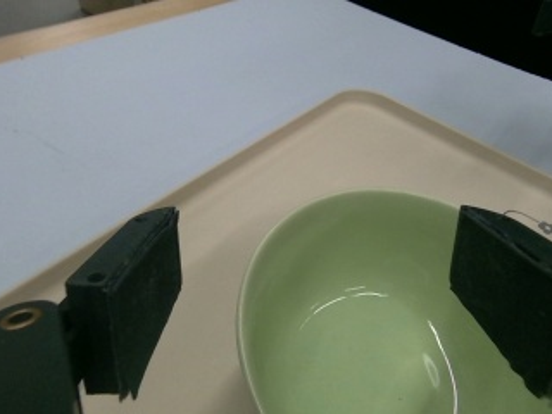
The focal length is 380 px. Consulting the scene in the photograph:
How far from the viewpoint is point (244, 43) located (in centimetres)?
39.0

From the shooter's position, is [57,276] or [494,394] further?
[57,276]

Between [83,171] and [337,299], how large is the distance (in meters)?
0.179

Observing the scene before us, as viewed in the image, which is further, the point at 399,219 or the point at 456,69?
the point at 456,69

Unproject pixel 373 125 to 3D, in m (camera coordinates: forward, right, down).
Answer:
(0.313, 0.081, -0.069)

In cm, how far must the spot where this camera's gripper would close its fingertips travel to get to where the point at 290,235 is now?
3.9

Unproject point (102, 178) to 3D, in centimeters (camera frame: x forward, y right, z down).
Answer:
(24.1, -11.2, -1.8)

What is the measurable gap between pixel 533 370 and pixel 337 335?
117 millimetres

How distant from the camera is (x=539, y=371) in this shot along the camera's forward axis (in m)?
0.072

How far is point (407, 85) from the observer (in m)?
0.369

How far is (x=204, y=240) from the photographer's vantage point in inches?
8.41

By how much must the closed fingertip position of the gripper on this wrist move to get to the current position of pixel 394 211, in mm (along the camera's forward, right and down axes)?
(55, 43, -6)

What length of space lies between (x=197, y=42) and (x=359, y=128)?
19.7 centimetres

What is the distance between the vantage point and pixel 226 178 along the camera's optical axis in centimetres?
24.7

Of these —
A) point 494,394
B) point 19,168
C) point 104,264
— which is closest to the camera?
point 104,264

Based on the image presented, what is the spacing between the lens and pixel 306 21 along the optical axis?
17.71 inches

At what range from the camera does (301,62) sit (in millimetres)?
377

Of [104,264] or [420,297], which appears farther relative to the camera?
[420,297]

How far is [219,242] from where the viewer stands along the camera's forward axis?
8.44 inches

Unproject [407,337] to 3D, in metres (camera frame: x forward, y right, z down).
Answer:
(0.185, 0.066, 0.065)

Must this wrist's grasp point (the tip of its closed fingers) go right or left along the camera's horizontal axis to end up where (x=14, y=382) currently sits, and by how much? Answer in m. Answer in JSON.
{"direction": "left", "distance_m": 0.045}

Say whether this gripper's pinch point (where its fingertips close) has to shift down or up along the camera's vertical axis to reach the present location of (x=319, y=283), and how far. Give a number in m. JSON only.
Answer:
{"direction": "down", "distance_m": 0.030}

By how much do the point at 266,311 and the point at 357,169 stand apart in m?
0.152

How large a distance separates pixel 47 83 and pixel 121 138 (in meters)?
0.099

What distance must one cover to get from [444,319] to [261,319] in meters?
0.090

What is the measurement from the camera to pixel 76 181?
0.775ft

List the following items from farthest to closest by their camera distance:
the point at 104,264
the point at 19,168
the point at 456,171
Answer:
the point at 456,171, the point at 19,168, the point at 104,264
